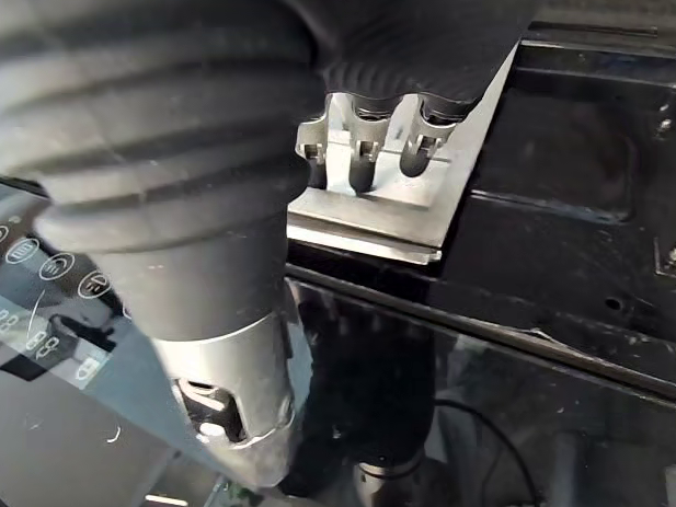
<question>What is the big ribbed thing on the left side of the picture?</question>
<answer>It looks like a black, ribbed rubbery sleeve with a silver metal tip at its lower end.</answer>
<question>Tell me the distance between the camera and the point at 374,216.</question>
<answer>The point at 374,216 sits about 18.2 centimeters away.</answer>
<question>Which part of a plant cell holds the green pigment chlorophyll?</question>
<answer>The chloroplast</answer>
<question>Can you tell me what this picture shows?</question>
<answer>A close-up of a black ribbed part with a metal tip over a glossy dark surface, with a shiny metal piece behind it and lit icons and digits on the left.</answer>
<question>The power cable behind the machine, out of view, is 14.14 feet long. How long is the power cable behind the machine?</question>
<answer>14.14 feet</answer>
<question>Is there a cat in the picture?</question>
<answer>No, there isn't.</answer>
